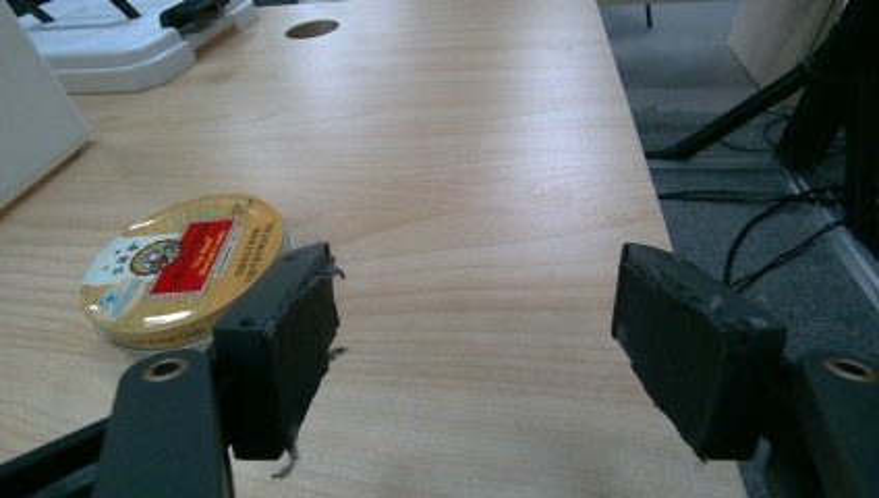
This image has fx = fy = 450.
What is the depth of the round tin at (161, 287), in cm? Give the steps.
True size: about 6.9 cm
Edges: (108, 341), (252, 197)
Apparent size = sqrt((252 - 108)^2 + (341 - 197)^2) = 204 px
Distance from the camera = focal length * true size / apparent size = 450 * 6.9 / 204 = 15.2 cm
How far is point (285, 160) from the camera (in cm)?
24.4
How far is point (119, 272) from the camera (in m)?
0.15
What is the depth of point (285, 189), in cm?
22.5
